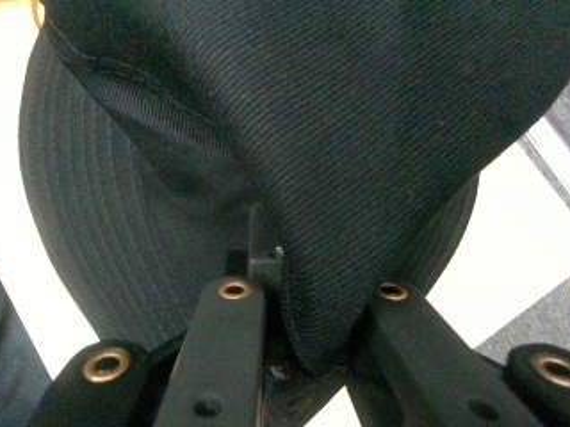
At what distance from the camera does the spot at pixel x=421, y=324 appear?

7.1 centimetres

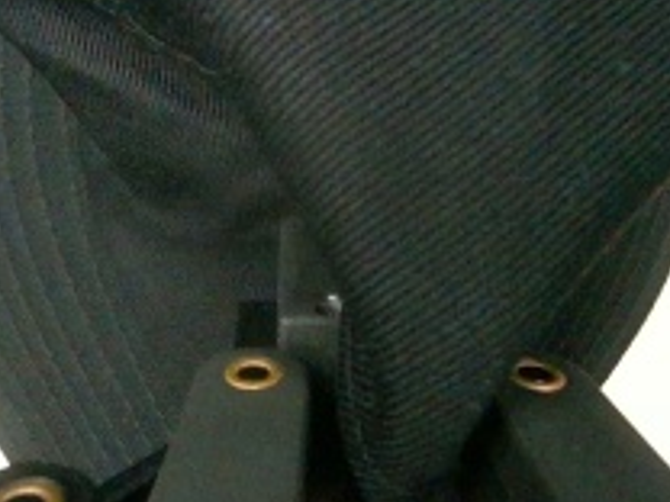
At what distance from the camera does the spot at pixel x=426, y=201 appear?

6.8 centimetres

